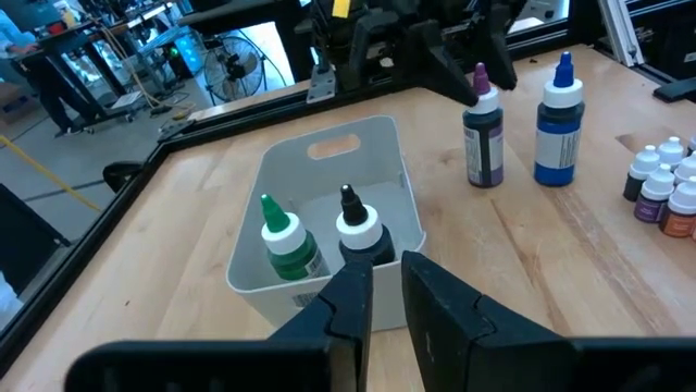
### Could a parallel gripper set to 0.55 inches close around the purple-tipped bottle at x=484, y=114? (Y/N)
N

